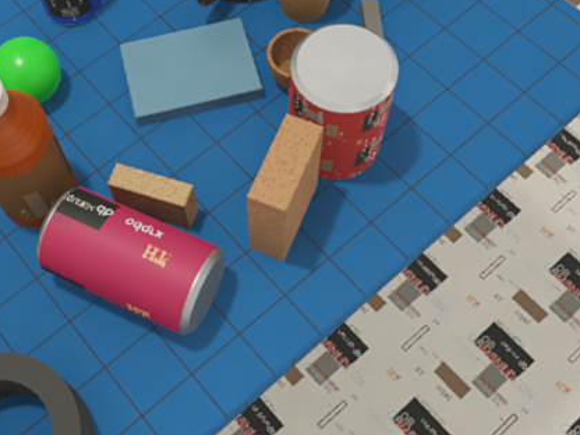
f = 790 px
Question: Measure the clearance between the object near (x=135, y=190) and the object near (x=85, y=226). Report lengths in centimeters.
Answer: 0.8

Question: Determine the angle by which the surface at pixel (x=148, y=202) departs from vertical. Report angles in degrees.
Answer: 1

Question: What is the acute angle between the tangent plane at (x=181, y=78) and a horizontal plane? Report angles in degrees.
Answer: 0

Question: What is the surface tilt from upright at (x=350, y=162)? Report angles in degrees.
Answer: 0

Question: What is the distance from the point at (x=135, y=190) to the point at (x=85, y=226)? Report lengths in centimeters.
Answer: 5.2

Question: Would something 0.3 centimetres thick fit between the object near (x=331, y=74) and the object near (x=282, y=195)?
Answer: yes

